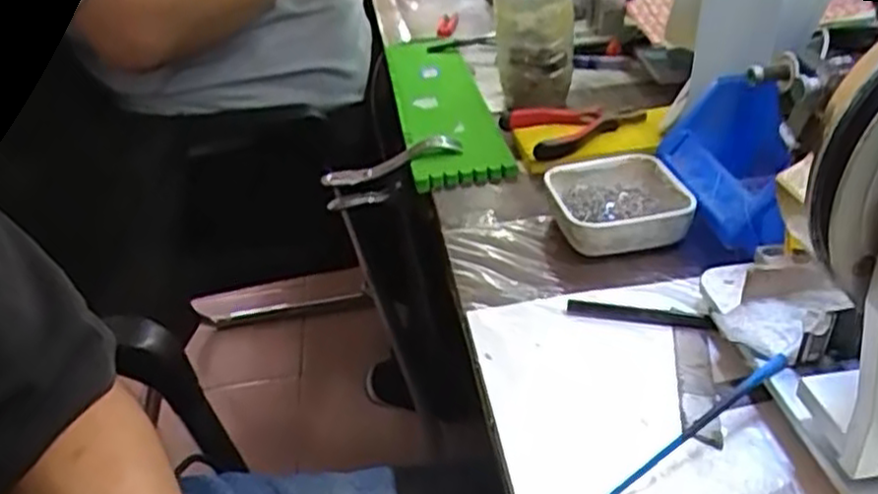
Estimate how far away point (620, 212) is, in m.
0.49
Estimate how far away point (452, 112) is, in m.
0.75
